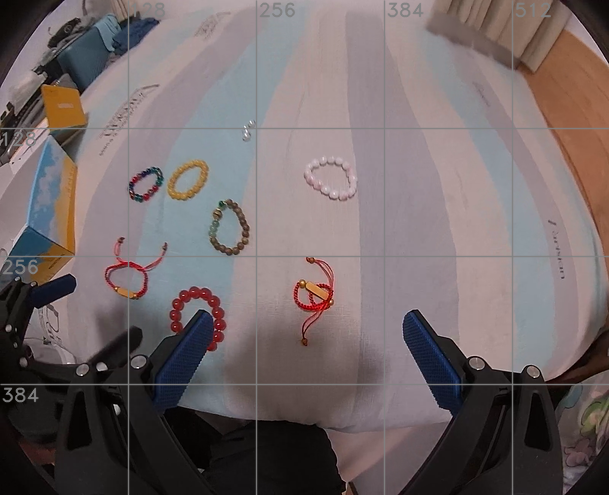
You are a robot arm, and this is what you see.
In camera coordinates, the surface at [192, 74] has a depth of 41.1 centimeters.
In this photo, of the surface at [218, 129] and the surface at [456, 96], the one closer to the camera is the surface at [218, 129].
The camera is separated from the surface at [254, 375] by 22.4 centimeters.
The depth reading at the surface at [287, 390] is 22.2 centimeters.
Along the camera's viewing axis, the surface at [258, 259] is 26.4 centimeters out.
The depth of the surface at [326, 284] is 26.1 centimeters.
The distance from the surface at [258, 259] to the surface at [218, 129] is 24.1 centimeters.
